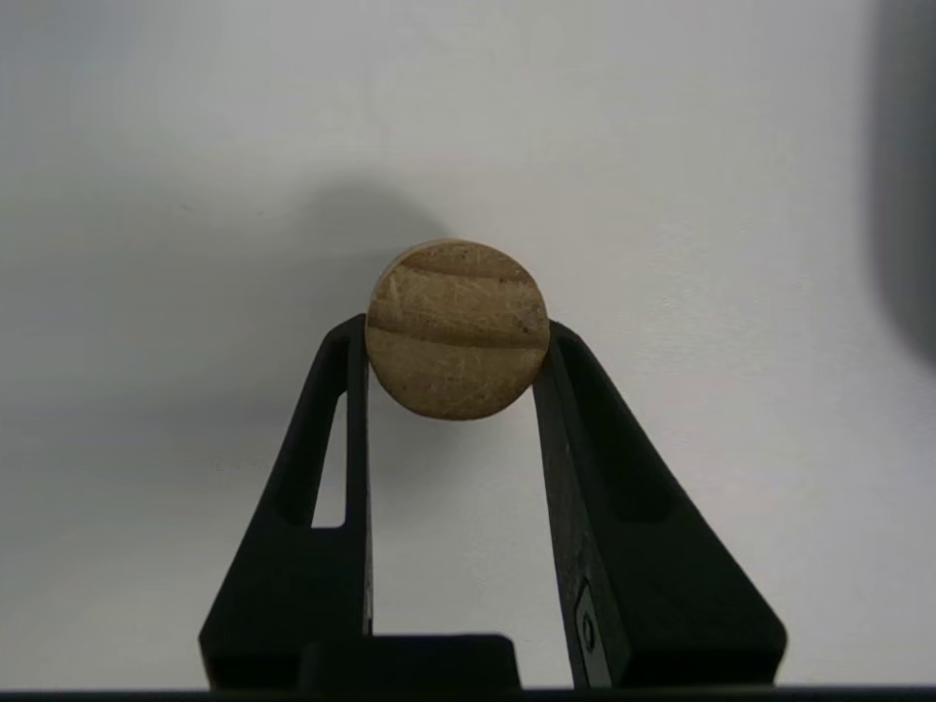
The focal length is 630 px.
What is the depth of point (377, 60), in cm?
13.7
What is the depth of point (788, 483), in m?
0.156
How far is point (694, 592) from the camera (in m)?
0.067
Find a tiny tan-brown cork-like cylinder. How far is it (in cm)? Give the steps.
Pixel: (458, 332)
Opposite edges: (366, 330), (549, 330)
Span in the image = 549 - 366 = 183 px
Physical span ≈ 3.2 cm
Depth = focal length × physical span / span in the image = 630 × 3.2 / 183 = 11.0 cm
